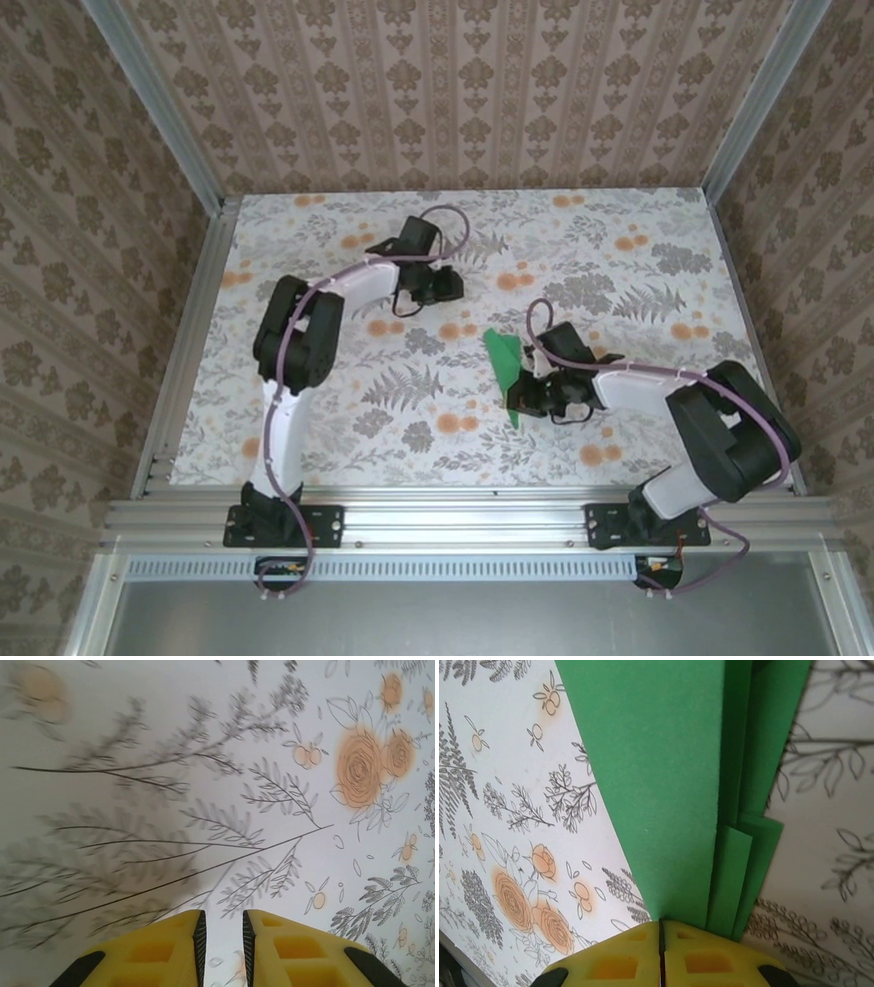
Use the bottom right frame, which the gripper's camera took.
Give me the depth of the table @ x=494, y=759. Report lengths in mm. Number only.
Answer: 130
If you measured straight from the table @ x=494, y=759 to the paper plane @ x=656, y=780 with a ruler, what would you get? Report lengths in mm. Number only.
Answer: 97
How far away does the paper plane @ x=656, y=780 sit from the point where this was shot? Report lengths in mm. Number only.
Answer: 71
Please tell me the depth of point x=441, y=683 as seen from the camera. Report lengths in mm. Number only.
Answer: 140
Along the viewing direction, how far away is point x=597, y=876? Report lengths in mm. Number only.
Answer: 109
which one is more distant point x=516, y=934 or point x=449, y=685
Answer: point x=516, y=934
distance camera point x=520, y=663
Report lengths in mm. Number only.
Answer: 100
